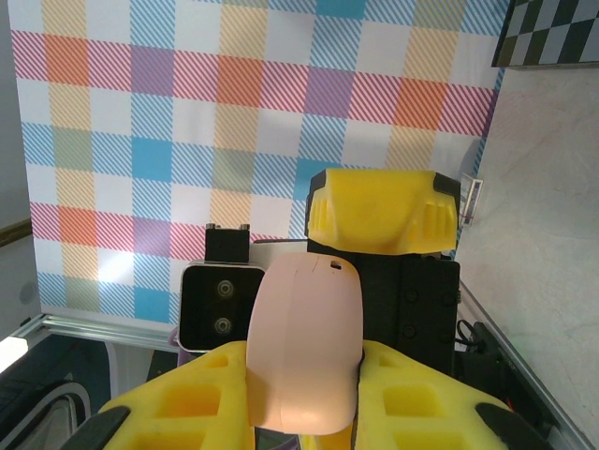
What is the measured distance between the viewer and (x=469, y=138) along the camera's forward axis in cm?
71.2

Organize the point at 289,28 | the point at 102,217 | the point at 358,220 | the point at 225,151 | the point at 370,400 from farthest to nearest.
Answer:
the point at 102,217
the point at 225,151
the point at 289,28
the point at 358,220
the point at 370,400

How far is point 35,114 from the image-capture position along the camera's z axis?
2.519 feet

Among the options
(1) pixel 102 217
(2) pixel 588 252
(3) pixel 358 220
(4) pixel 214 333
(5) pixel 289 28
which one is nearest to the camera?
(3) pixel 358 220

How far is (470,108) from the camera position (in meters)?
0.70

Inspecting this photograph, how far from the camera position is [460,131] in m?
0.71

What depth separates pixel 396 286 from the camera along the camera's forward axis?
16.6 centimetres

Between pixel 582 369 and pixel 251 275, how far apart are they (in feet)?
1.28

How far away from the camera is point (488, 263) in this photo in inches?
23.25

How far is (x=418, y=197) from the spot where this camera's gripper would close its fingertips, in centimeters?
6.2

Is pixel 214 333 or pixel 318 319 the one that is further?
pixel 214 333

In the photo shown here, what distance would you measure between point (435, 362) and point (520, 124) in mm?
524

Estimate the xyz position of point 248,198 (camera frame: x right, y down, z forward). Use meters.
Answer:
(-0.099, -0.059, 0.781)

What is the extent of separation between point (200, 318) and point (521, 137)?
56.0 cm

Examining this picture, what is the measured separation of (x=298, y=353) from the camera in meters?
0.08

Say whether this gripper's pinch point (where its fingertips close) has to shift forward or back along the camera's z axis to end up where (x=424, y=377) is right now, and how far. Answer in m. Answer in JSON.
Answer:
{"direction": "back", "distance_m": 0.023}

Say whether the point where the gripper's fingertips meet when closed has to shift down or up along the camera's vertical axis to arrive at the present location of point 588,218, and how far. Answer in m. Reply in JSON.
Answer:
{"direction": "up", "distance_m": 0.043}

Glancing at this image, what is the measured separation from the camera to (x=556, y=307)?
0.42m

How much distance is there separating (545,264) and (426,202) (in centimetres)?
43.1

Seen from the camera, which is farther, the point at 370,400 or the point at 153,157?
the point at 153,157

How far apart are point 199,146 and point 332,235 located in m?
0.69

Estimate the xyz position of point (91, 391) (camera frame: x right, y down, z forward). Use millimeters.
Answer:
(-1648, 1333, 2946)

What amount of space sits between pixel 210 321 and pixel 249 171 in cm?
61.5

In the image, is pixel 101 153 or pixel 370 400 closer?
pixel 370 400

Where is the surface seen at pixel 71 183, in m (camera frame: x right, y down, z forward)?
(-0.494, -0.095, 0.807)

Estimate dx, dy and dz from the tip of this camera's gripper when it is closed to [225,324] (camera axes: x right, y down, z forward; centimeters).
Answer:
(-3.4, 1.1, 8.0)

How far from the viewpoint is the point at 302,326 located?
0.08 meters
